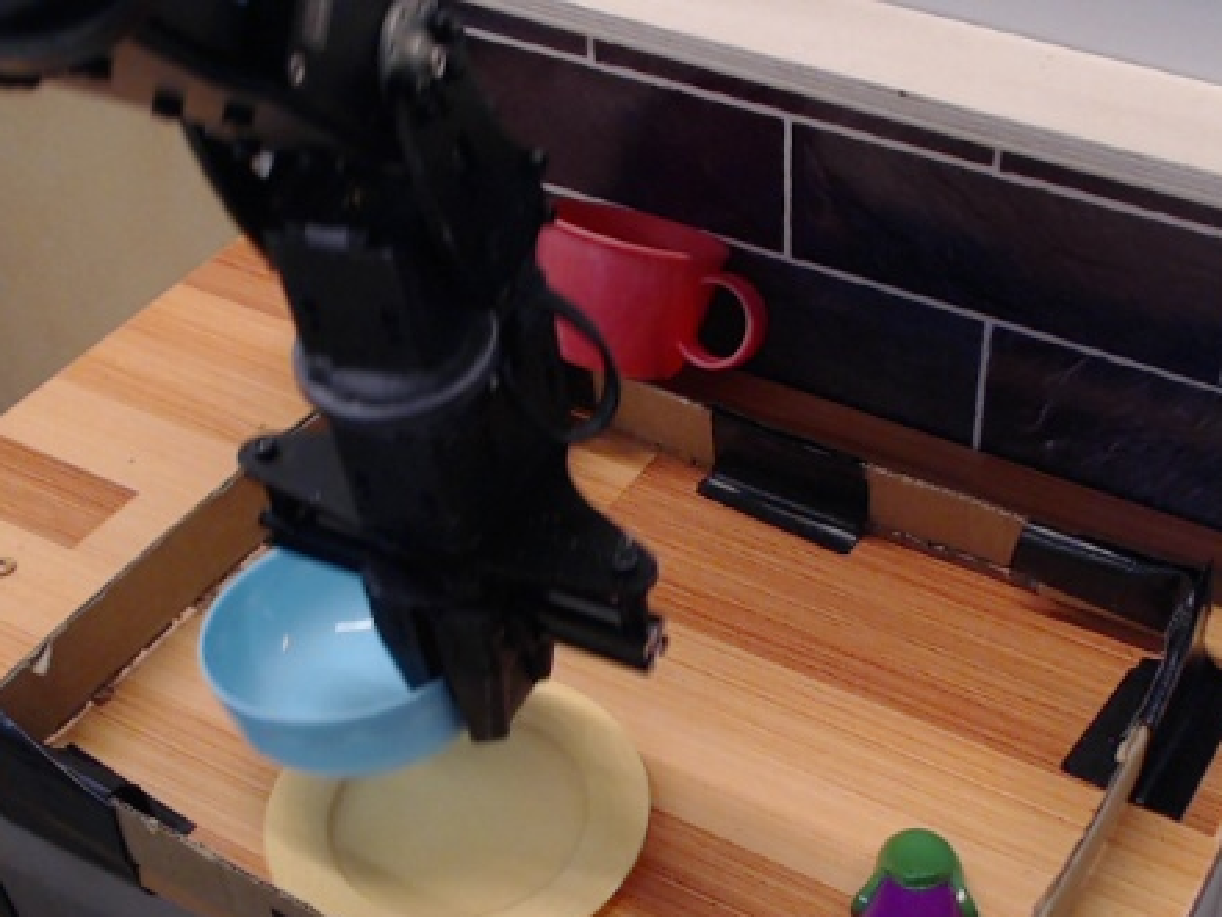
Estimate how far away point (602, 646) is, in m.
0.366
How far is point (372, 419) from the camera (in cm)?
31.6
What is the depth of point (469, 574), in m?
0.373
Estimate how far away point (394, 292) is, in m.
0.301
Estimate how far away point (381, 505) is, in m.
0.351
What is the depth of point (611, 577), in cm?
34.5
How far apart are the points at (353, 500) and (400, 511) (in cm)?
2.0
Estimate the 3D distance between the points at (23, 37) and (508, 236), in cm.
12.0
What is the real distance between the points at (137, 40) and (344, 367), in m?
0.112
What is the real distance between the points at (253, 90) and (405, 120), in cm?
3.6
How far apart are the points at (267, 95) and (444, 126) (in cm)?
4.6
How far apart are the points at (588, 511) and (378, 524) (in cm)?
4.5
